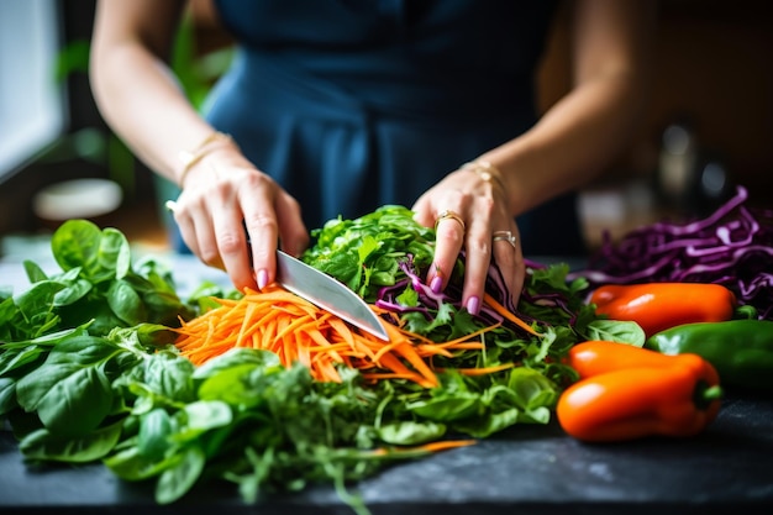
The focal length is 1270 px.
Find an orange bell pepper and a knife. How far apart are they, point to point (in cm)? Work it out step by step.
Orange bell pepper: pixel (636, 394), depth: about 89.1 cm
Knife: pixel (327, 294), depth: about 98.5 cm
Difference in the image plane: about 23.1 cm
Depth difference = 98.5 - 89.1 = 9.4 cm
Total distance = sqrt(difference in the image plane^2 + depth difference^2) = sqrt(23.1^2 + 9.4^2) = 24.9 cm
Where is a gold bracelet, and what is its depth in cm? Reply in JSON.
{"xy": [201, 152], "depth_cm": 116.1}
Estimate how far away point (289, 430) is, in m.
0.863
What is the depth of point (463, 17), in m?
1.381
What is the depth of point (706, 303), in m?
1.049
